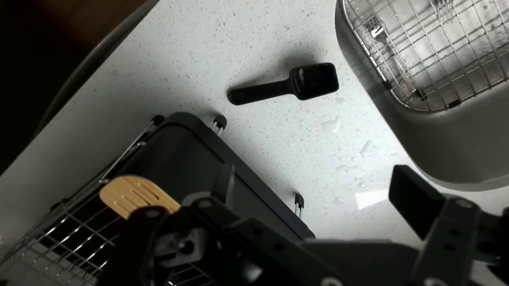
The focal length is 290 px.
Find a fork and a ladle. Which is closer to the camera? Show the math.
Fork: at (376, 31), depth ≈ 55.2 cm
Ladle: at (284, 84), depth ≈ 37.3 cm
Comparison: 37.3 < 55.2
Closer: ladle
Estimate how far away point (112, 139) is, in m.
0.49
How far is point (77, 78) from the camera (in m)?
0.46
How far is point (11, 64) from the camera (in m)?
1.44
